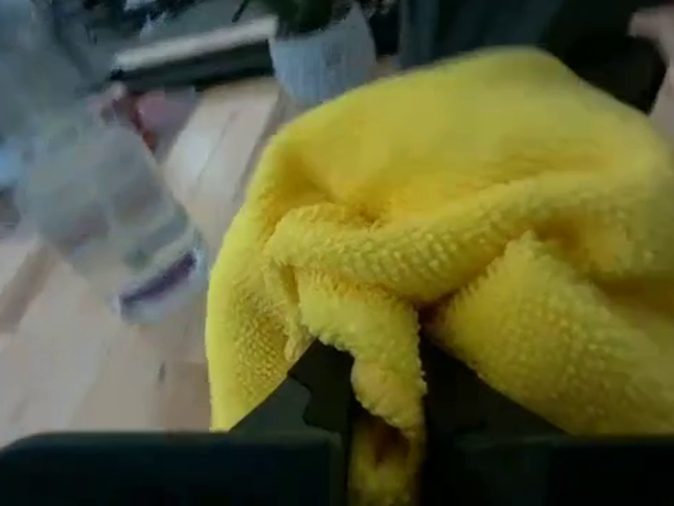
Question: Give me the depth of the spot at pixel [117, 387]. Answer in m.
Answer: 0.241 m.

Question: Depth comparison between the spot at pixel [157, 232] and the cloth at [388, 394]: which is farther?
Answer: The spot at pixel [157, 232].

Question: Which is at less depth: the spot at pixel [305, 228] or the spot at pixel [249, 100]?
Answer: The spot at pixel [305, 228].

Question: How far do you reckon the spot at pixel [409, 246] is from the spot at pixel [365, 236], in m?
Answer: 0.008 m.

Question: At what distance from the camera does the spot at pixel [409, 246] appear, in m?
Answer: 0.081 m.

